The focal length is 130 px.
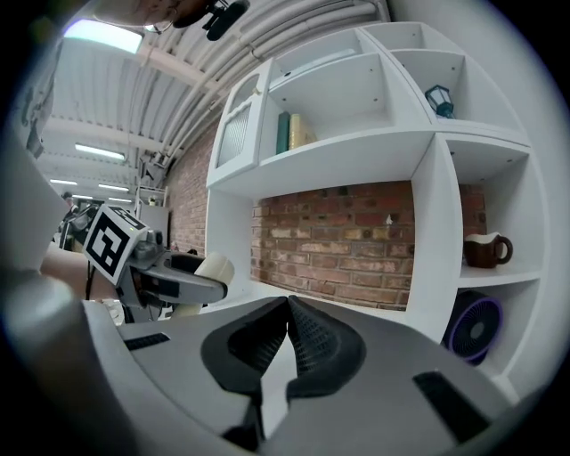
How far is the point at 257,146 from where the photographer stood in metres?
0.354

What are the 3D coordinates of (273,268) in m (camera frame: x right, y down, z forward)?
(-0.073, 0.214, 0.714)

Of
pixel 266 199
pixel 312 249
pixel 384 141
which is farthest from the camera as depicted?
pixel 266 199

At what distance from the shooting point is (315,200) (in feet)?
1.979

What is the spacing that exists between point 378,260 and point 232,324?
54.7 cm

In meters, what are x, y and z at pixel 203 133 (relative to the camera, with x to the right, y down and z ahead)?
(-1.279, -1.476, 1.596)

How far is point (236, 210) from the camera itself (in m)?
0.635

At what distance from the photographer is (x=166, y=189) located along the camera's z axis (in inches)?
95.74

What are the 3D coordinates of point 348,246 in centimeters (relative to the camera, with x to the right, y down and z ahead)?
(25.1, 6.8, 51.7)

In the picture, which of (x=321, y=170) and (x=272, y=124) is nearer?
(x=321, y=170)

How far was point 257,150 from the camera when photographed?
35.5 centimetres

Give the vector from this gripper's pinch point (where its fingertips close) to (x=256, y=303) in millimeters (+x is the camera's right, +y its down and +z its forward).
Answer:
(-15, 2, -15)

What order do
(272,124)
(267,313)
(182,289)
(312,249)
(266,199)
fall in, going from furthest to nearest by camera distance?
(266,199)
(312,249)
(272,124)
(182,289)
(267,313)

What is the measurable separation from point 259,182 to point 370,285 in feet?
1.913

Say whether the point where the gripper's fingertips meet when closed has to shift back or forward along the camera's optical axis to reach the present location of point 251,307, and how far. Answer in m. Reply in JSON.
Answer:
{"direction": "back", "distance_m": 0.024}

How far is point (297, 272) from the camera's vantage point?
0.638m

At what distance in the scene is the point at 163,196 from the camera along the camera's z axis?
242.1 centimetres

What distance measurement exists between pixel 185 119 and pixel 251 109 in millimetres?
2112

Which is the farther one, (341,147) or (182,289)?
(341,147)

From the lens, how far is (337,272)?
1.756ft

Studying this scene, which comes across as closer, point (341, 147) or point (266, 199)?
point (341, 147)

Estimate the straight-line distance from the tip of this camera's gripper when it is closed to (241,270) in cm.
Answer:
62.4

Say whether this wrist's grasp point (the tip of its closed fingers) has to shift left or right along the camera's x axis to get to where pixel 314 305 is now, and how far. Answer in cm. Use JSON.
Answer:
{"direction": "right", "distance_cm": 2.7}

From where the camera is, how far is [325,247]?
570 millimetres

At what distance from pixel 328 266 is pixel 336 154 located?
44.2 centimetres

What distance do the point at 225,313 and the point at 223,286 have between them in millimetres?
85

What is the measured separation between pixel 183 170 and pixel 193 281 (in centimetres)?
265.5
